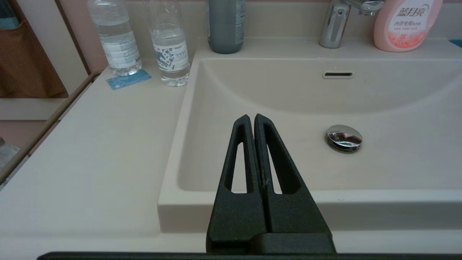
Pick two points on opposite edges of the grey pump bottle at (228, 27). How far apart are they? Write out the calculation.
True size ≈ 6.9 cm
Edges: (208, 27), (243, 27)
Size in the image = 243 - 208 = 35 px
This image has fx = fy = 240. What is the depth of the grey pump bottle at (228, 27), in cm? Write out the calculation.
Depth = focal length · true size / size in the image = 240 · 6.9 / 35 = 47.3 cm
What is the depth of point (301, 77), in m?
0.482
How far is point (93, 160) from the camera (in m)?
0.332
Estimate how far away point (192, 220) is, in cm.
23.4
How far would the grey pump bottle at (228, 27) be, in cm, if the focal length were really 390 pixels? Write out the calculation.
Depth = focal length · true size / size in the image = 390 · 6.9 / 35 = 76.9 cm
